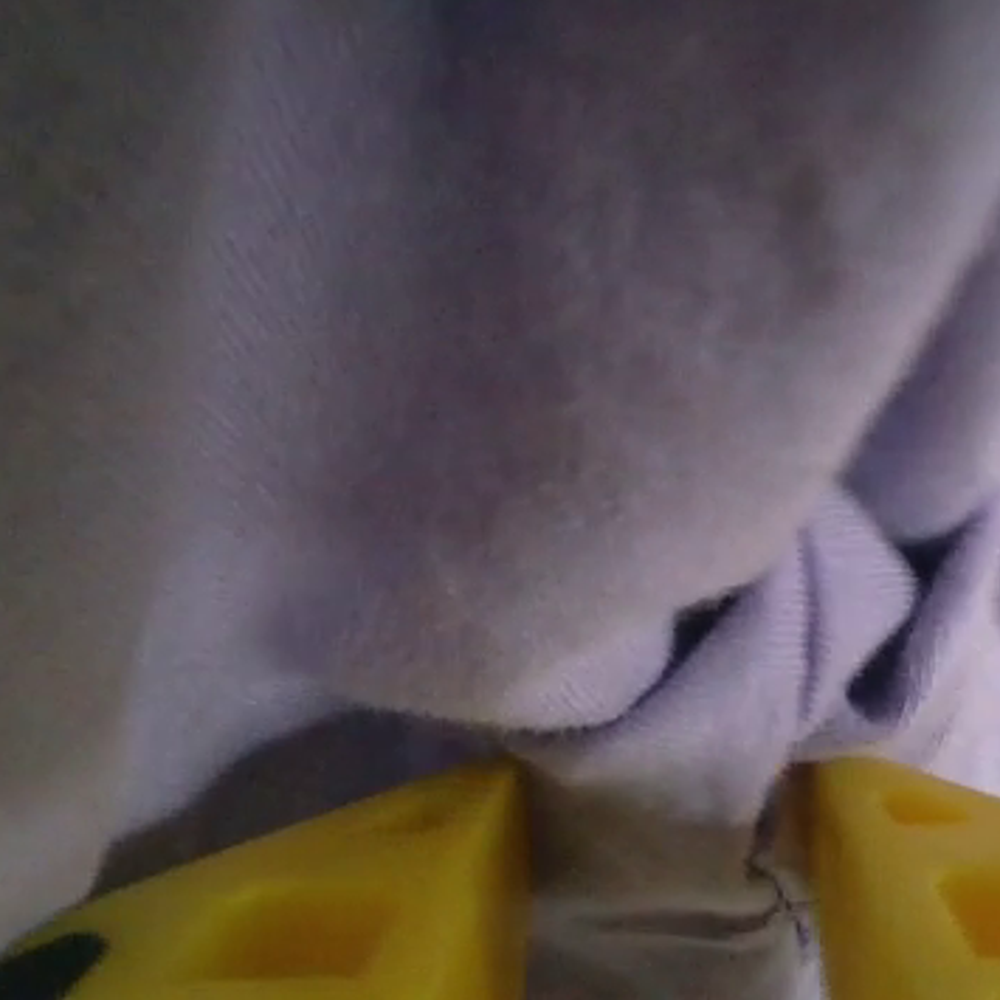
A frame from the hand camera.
fingertip-to-cloth at <223, 443> displacement (cm; use signs: + is right and down and forward)	(-2.8, -4.1, -1.1)
